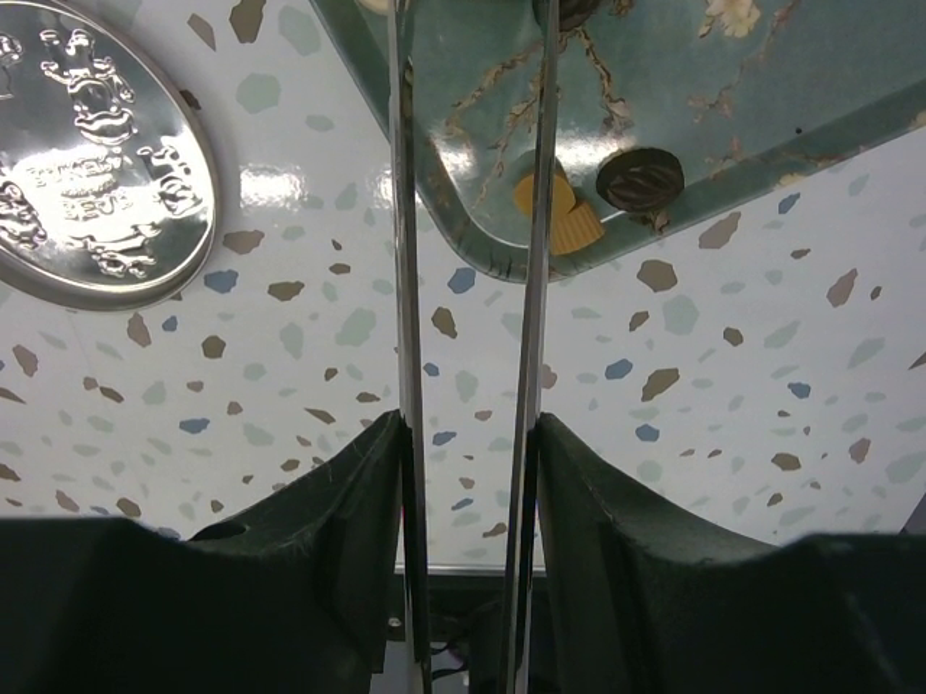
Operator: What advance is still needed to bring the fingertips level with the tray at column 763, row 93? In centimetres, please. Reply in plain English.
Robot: Something like 14.8 centimeters.
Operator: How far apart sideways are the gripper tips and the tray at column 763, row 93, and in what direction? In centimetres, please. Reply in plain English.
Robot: Should be 11.9 centimeters right.
